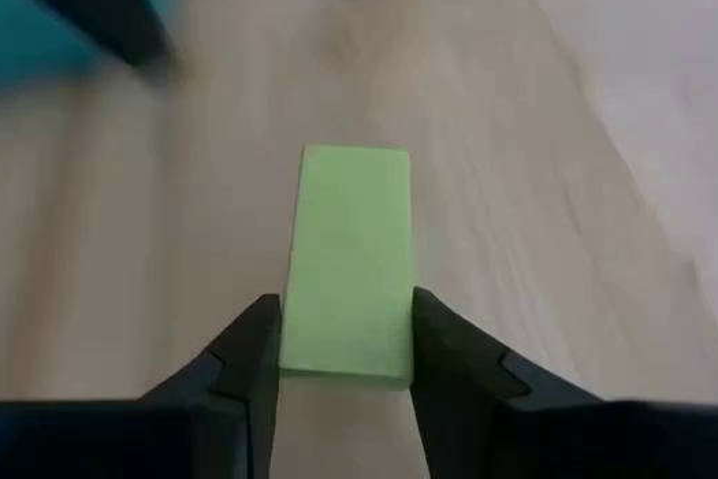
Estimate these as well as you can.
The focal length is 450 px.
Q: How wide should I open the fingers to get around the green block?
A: The real-world width of the green block is close to 0.028 m.
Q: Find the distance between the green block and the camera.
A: The photo places the green block at a depth of 0.093 m.
